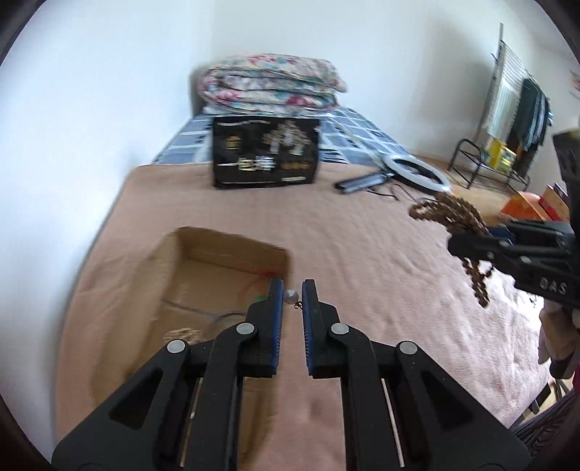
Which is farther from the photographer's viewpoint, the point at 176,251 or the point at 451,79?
the point at 451,79

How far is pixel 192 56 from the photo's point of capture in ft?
2.482

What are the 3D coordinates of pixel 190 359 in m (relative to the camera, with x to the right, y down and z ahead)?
(-0.036, 0.047, 0.064)

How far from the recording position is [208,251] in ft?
0.984

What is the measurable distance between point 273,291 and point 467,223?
0.149 metres

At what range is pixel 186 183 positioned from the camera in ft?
1.522

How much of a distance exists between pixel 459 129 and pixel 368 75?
46.92 inches

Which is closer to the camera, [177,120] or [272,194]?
[272,194]

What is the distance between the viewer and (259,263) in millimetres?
295

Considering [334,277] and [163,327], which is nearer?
[163,327]

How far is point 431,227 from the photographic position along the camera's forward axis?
446mm

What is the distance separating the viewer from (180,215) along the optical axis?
386 mm

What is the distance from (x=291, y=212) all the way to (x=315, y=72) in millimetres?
852

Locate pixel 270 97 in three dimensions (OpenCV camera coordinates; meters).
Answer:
(-0.098, -0.644, 0.965)

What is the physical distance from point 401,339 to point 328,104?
1.128 metres

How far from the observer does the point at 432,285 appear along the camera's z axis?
1.060ft

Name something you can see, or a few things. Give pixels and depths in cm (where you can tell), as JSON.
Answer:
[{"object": "open cardboard box", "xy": [232, 249], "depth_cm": 29.1}, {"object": "pink blanket", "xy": [362, 253], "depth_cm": 36.7}, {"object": "black printed box", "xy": [264, 155], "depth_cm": 44.4}, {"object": "clothes rack", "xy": [508, 108]}, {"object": "small grey pearl earring", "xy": [290, 295], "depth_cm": 12.8}]

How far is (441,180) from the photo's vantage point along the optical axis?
0.633 meters
